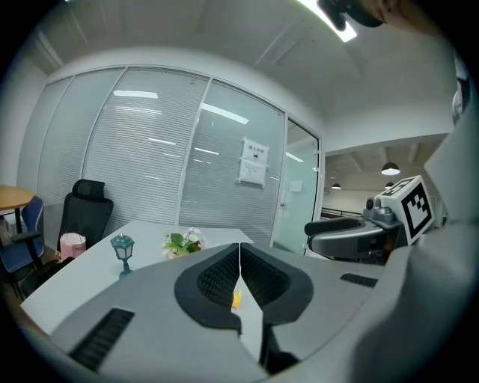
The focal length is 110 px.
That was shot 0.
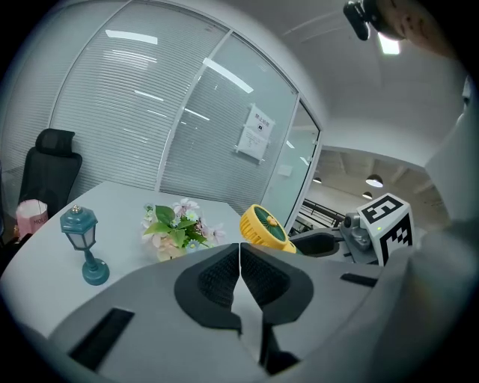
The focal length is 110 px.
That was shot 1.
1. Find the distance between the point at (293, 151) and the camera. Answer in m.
1.59 metres
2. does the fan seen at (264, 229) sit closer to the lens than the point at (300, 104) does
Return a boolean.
true
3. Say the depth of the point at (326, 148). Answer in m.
1.83 metres
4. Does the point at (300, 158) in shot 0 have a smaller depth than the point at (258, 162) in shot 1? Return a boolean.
false
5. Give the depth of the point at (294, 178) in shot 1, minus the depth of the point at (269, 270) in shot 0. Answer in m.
1.75 metres
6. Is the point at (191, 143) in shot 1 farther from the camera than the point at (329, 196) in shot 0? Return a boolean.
false
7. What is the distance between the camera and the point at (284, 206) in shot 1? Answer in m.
1.91 metres
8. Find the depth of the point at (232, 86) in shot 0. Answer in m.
1.07 metres
